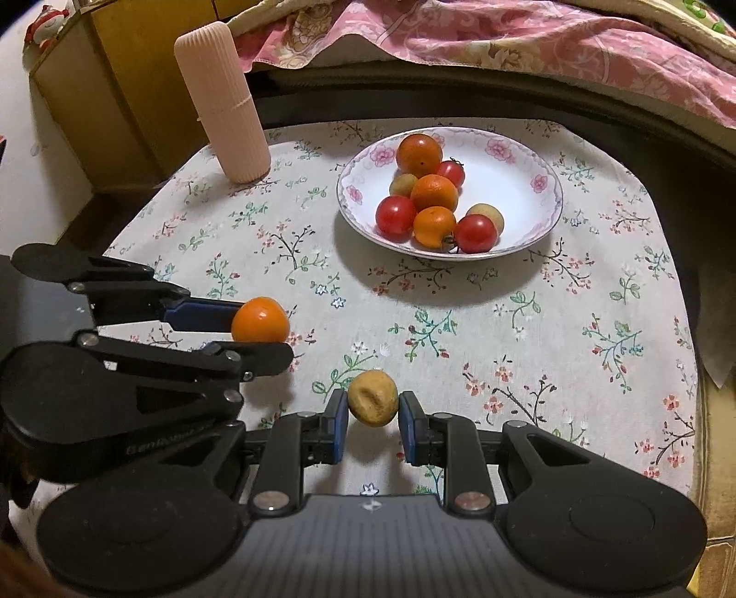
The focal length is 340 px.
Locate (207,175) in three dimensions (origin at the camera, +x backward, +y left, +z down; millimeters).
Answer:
(-362, 205, -178)

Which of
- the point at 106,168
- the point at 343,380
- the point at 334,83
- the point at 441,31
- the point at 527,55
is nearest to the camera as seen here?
the point at 343,380

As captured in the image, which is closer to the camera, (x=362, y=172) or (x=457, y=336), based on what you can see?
(x=457, y=336)

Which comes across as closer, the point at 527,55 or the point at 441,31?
the point at 527,55

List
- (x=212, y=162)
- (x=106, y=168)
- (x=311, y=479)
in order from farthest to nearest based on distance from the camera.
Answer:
(x=106, y=168), (x=212, y=162), (x=311, y=479)

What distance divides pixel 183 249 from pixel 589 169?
16.75 inches

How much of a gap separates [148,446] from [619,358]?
0.817 ft

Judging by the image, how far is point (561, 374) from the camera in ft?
0.610

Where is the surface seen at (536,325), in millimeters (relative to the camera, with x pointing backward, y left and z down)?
(-207, -107, 4)

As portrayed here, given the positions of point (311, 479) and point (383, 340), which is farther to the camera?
point (383, 340)

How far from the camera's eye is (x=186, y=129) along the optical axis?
646 mm

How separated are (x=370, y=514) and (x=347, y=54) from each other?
0.430 metres

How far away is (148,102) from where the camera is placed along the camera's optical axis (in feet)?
1.693

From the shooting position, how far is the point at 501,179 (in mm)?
277

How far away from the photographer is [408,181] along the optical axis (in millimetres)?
258

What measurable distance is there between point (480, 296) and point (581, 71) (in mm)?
272

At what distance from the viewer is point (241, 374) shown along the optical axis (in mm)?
140

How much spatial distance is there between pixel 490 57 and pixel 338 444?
34.6cm

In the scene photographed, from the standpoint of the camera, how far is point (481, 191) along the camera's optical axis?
0.275 m

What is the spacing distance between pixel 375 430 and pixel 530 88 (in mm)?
367

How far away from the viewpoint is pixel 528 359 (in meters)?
0.196

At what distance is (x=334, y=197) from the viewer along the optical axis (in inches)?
12.25

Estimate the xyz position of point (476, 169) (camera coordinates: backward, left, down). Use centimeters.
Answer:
(-29.0, -9.7, -14.1)
